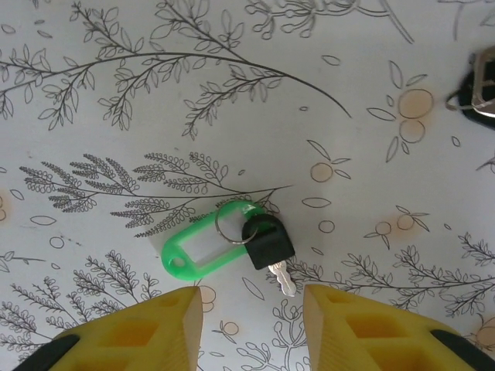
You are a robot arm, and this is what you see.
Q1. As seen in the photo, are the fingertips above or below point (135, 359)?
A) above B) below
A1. A

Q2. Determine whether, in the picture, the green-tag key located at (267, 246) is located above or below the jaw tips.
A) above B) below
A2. A

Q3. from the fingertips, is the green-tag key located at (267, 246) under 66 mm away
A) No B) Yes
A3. B

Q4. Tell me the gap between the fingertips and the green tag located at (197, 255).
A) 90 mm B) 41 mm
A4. B

